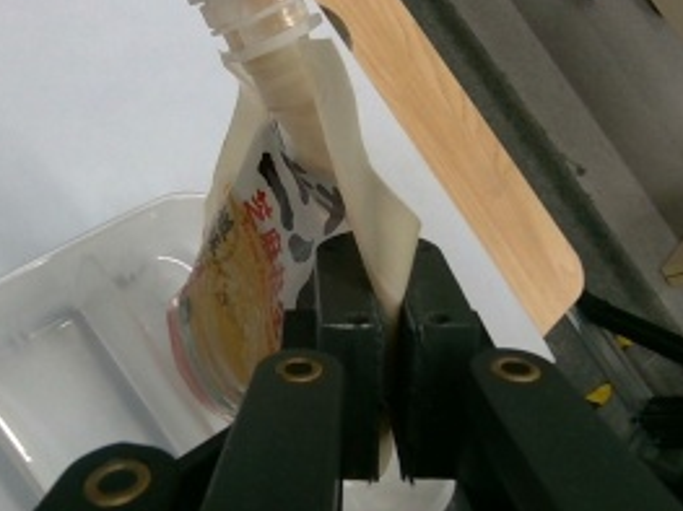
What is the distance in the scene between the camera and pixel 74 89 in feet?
0.856

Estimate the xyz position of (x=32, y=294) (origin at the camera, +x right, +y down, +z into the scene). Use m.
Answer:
(-0.114, 0.014, 0.204)

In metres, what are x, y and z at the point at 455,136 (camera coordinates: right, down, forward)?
(0.079, -0.083, 0.393)

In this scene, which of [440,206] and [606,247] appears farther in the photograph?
[606,247]

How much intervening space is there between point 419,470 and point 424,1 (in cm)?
140.9

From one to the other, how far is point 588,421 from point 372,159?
277 millimetres

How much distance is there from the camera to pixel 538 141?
1.358 m

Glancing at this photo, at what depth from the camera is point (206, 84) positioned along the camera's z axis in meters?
0.293

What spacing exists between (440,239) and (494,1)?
1322 mm

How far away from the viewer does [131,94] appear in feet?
0.895

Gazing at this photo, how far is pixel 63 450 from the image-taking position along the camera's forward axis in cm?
21.9

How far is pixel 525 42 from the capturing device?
144.4 cm

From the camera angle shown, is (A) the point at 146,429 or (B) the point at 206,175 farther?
(B) the point at 206,175

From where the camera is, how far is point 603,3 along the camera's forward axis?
165.9cm

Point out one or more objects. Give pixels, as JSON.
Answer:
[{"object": "spouted pouch", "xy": [276, 232]}]

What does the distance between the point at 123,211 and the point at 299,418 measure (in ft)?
0.724

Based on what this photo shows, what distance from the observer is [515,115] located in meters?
1.347

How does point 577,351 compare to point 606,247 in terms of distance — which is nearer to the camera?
point 577,351
